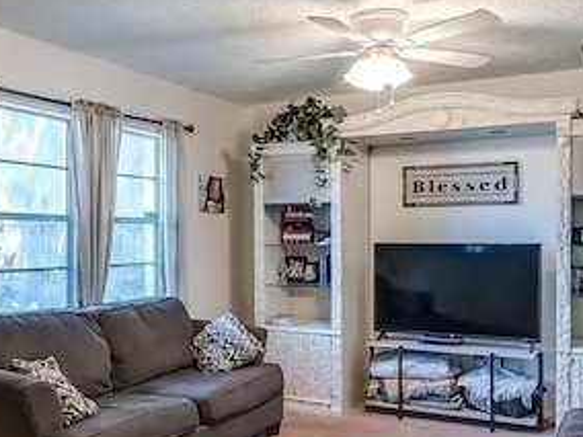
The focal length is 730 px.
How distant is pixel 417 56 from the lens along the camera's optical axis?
12.5 feet

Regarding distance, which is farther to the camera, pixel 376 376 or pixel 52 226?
pixel 376 376

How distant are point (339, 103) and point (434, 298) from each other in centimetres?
171

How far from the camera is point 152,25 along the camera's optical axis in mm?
3830

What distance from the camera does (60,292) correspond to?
14.1 ft

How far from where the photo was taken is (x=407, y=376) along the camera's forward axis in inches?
212

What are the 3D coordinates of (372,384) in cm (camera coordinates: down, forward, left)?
(124, 549, -58)

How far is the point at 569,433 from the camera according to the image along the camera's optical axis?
3.10 m

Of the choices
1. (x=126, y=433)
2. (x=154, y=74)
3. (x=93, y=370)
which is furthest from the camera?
(x=154, y=74)

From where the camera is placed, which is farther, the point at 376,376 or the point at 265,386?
the point at 376,376

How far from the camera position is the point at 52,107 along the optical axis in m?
4.17

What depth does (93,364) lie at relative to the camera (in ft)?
12.4

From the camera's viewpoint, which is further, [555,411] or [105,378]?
[555,411]

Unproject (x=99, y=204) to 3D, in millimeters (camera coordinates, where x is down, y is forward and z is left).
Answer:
(-87, 4369, 1179)

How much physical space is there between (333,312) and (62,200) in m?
2.17

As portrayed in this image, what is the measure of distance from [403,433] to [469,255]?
51.9 inches

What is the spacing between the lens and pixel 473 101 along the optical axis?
508 centimetres

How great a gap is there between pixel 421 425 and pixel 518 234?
152cm

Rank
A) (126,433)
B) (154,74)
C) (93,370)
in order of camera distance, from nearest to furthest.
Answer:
(126,433) < (93,370) < (154,74)

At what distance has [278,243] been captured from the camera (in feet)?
19.1

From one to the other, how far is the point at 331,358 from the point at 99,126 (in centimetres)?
235

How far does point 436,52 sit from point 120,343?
2.27 metres

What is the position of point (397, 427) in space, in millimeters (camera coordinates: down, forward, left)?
(1415, 4996, -696)
